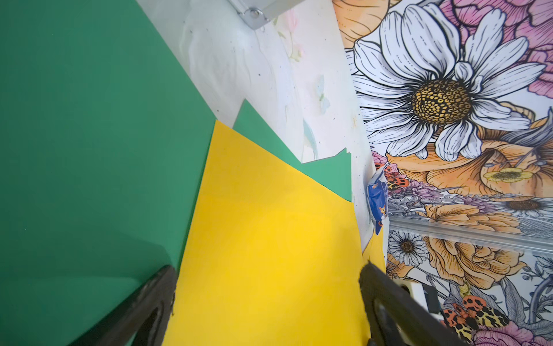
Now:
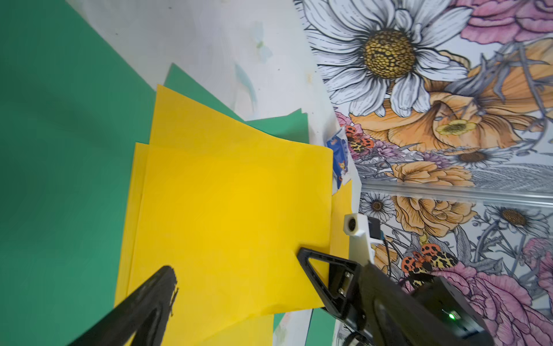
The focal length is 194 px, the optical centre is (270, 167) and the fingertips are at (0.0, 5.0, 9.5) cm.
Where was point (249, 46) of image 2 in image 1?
[313, 100]
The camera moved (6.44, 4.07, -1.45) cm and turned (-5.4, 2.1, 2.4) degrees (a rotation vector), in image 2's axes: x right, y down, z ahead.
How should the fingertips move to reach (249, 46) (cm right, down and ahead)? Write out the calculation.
In image 1: (313, 100)
Lens distortion: small
Without the rotation = (313, 100) rotated by (5.4, -2.1, -2.4) degrees = (304, 78)
Parallax in x = 304 - 249 = 55 px
Pixels from centre = 304 - 270 = 34 px
Depth = (focal length * move right - pixels from centre * move ahead) / parallax = (194 * 6.44 - 34 * (-1.45)) / 55 = (1249.36 - (-49.3)) / 55 = 1298.66 / 55 = 23.6 cm
Right of the camera ~ -2.6 cm
Down from the camera ~ -13.8 cm
From the fingertips = (right, down, depth) - fingertips = (-2.6, -13.8, 23.6) - (0.0, 5.0, 9.5) = (-2.6, -18.8, 14.1) cm
Would the fingertips close on that exact spot? no
